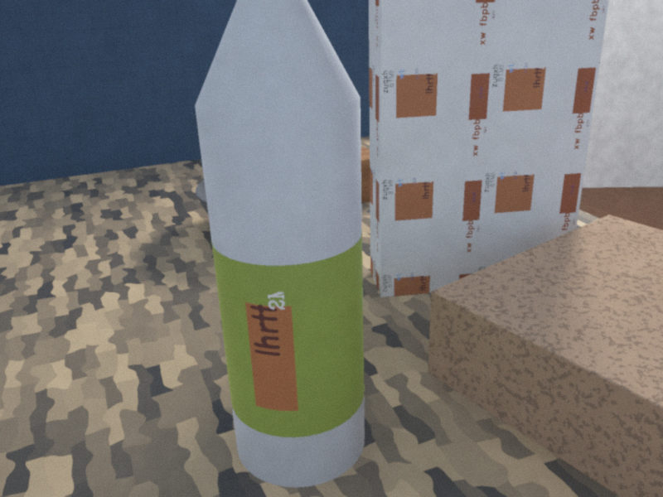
<question>What distance separates the spot at pixel <614, 274> from the camera? (Unit: inches) Answer in a sentence.</question>
<answer>I'd say 18.6 inches.</answer>
<question>Find the distance between the spot at pixel <582, 142> and the camera. (Unit: inches) Tell me briefly.</question>
<answer>Close to 22.2 inches.</answer>
<question>Quick one: depth of the spot at pixel <514, 345>? (Unit: inches) Tell me briefly.</question>
<answer>Looks like 16.0 inches.</answer>
<question>Could you tell me how far apart the spot at pixel <582, 142> and the spot at pixel <578, 222> really are? (Unit: inches) Answer in a sentence.</question>
<answer>It comes to 8.8 inches.</answer>
<question>what is distance of the spot at pixel <578, 222> to the camera
(Unit: inches) Tell me briefly.</question>
<answer>30.1 inches from the camera.</answer>
<question>The spot at pixel <633, 395> is how far from the camera? (Unit: inches) Answer in a sentence.</question>
<answer>It's about 13.5 inches away.</answer>
